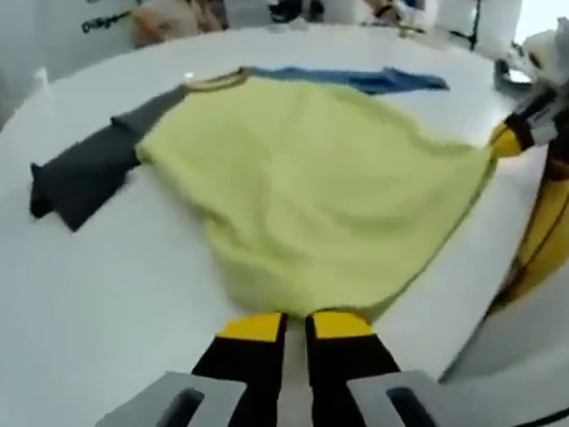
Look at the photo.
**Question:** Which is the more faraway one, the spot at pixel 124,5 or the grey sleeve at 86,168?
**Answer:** The spot at pixel 124,5 is further away.

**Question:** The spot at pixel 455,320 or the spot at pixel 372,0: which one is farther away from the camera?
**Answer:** The spot at pixel 372,0 is further away.

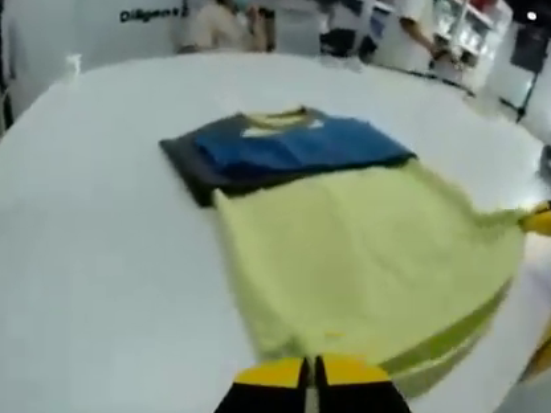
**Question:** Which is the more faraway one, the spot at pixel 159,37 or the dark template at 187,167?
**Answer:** The spot at pixel 159,37 is further away.

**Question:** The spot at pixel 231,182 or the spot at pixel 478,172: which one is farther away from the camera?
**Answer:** The spot at pixel 478,172 is further away.

